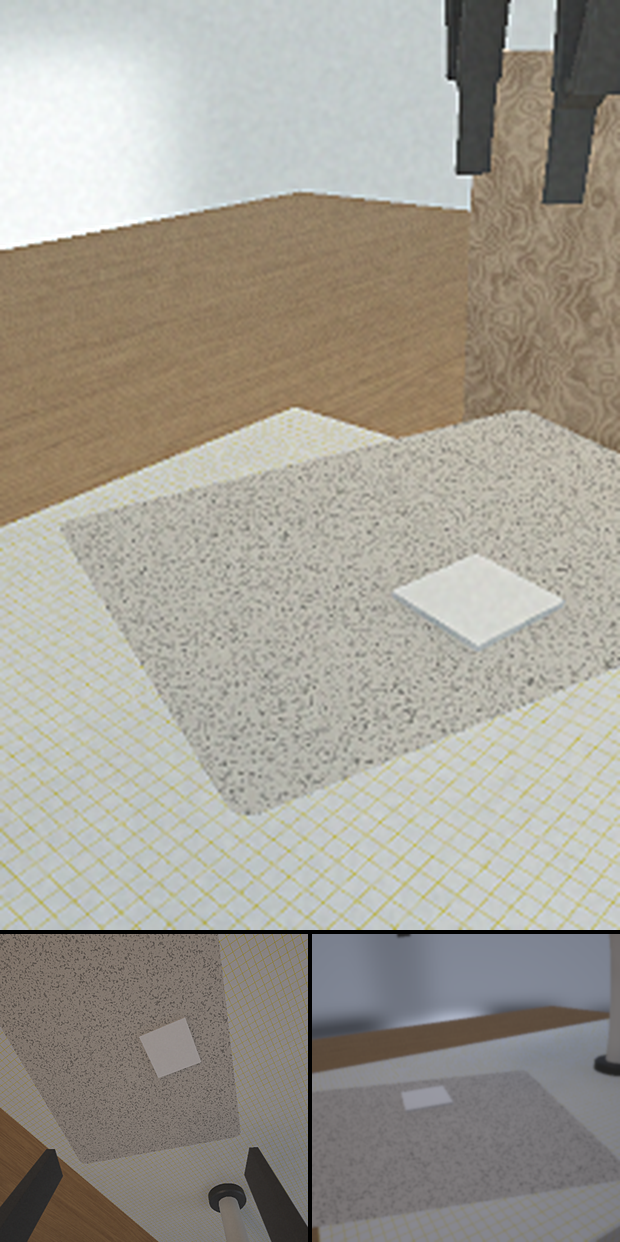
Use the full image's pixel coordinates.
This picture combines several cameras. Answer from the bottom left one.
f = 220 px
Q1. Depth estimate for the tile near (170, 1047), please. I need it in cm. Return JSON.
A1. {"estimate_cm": 36.4}

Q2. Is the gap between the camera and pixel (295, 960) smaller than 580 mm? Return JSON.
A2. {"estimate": true}

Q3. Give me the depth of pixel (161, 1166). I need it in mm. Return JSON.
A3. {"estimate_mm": 501}

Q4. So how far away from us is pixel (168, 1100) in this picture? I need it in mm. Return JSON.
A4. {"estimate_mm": 417}

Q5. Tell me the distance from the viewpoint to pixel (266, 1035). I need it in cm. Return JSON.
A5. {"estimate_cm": 34.8}

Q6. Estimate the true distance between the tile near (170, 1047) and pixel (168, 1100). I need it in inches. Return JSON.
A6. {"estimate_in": 4.1}

